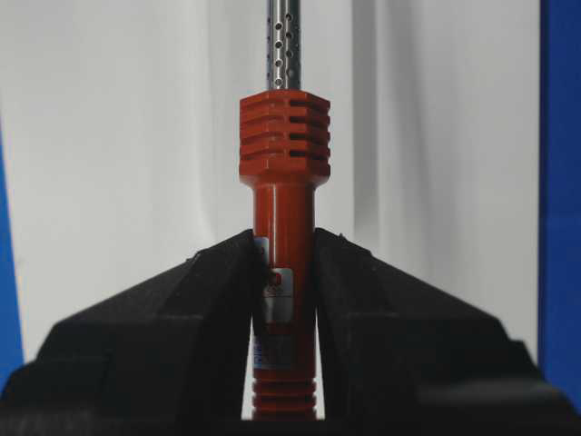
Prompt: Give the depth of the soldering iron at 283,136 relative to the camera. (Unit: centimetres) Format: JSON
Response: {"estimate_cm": 14.9}

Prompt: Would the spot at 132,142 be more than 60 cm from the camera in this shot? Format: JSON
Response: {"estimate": false}

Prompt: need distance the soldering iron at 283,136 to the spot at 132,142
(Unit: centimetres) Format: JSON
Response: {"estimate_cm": 11.1}

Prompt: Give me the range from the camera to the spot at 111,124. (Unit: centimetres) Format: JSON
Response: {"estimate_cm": 23.9}

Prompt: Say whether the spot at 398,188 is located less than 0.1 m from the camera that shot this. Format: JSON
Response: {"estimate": false}

